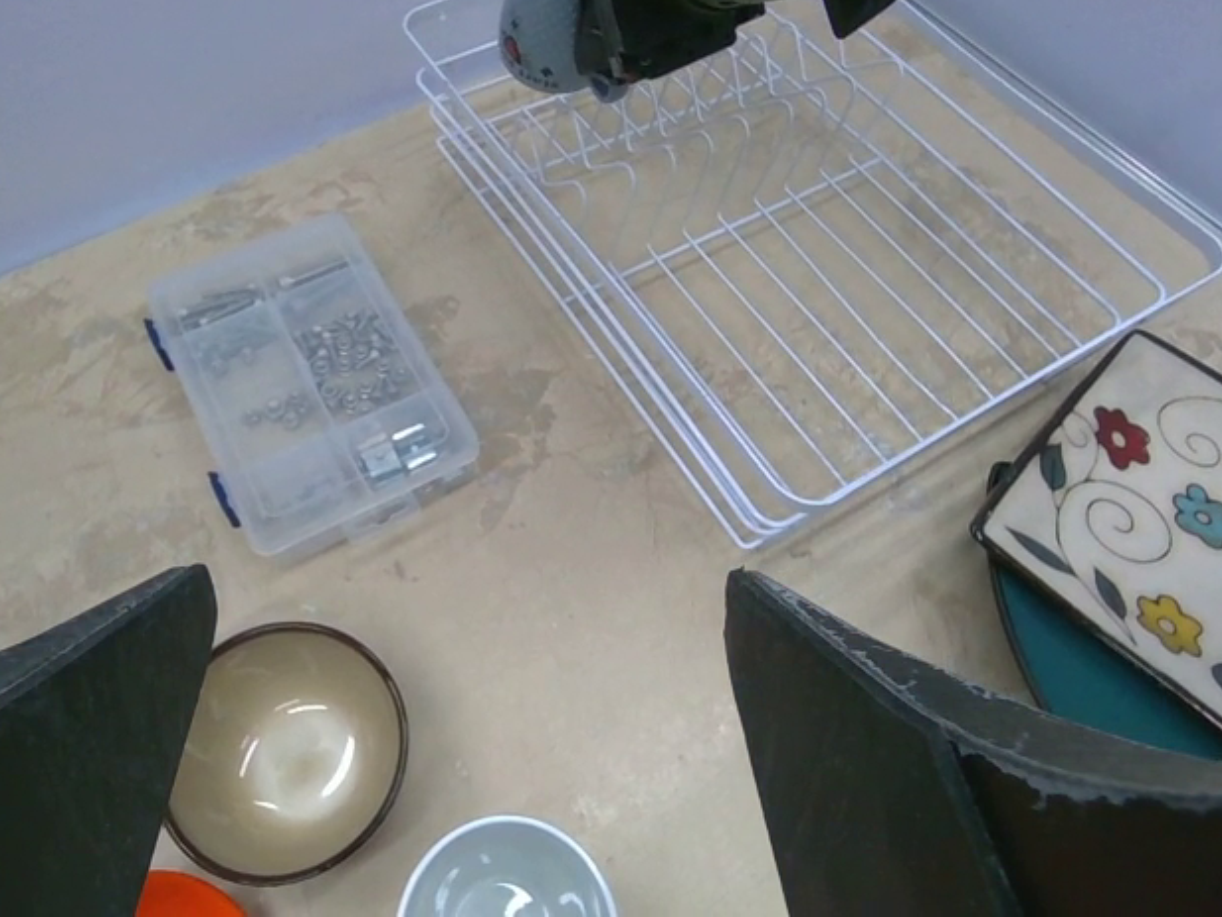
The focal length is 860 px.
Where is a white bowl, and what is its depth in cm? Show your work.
Location: (506, 868)
Opposite edges: (416, 866), (595, 866)
Size in pixels = 595 - 416 = 179 px
True size: about 6.6 cm
Depth = focal length * true size / size in pixels = 860 * 6.6 / 179 = 31.7 cm
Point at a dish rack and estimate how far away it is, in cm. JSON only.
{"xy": [809, 234], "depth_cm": 60.8}
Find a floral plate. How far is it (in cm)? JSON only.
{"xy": [1159, 511], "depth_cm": 46.0}
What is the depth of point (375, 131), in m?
0.653
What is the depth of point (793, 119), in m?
0.665
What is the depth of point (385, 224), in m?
0.606
